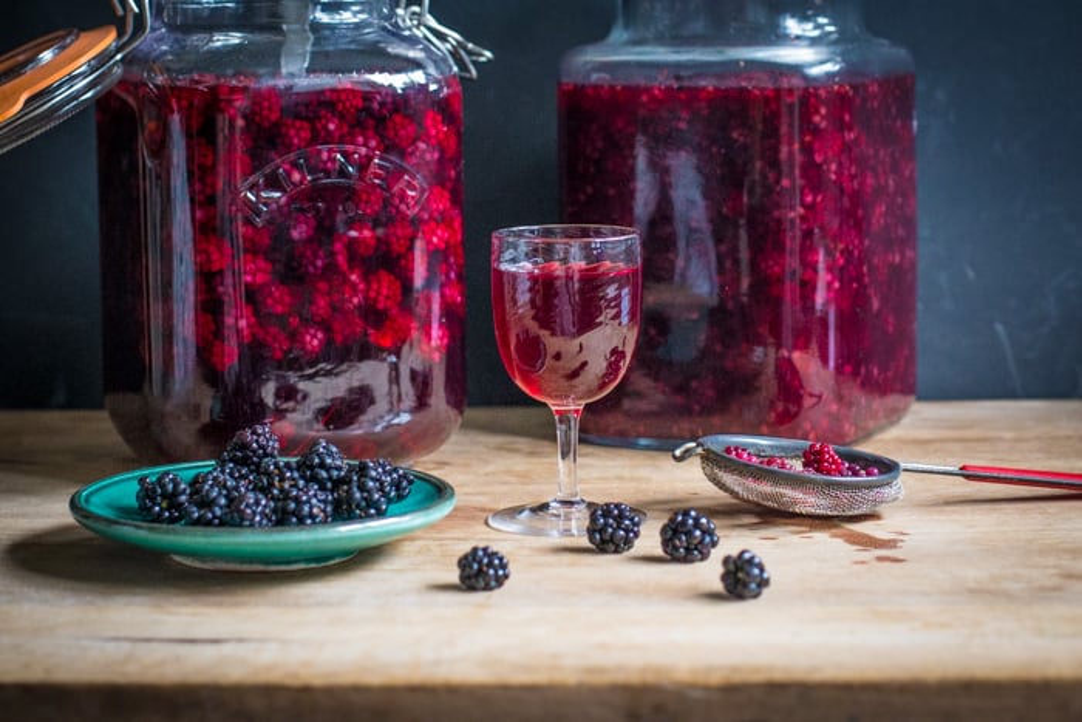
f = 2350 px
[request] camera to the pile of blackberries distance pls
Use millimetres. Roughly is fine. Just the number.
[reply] 903
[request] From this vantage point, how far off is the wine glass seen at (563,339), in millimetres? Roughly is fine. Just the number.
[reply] 942
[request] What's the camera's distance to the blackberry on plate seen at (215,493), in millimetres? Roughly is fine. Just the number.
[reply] 882
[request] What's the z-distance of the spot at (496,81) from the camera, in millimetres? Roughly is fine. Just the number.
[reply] 1195
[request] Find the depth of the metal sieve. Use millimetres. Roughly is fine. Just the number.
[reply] 943
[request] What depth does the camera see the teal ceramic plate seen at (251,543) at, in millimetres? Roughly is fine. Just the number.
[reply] 855
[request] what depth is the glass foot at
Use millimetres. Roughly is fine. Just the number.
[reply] 957
